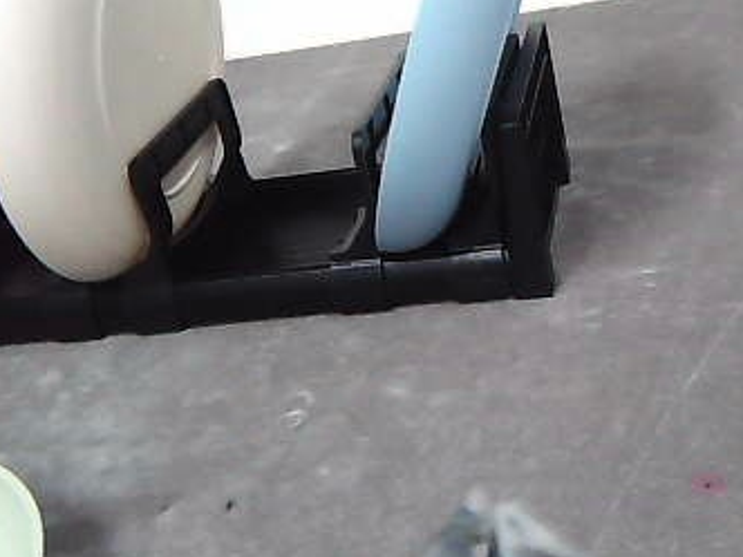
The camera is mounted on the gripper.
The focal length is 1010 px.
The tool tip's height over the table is 122 millimetres.
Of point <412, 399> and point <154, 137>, point <154, 137> is higher.
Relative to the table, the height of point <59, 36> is 137 millimetres.
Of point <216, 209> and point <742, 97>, point <216, 209> is higher.
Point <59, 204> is 78 millimetres above the table.
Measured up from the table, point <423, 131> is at 88 millimetres.
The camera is 216 millimetres above the table.
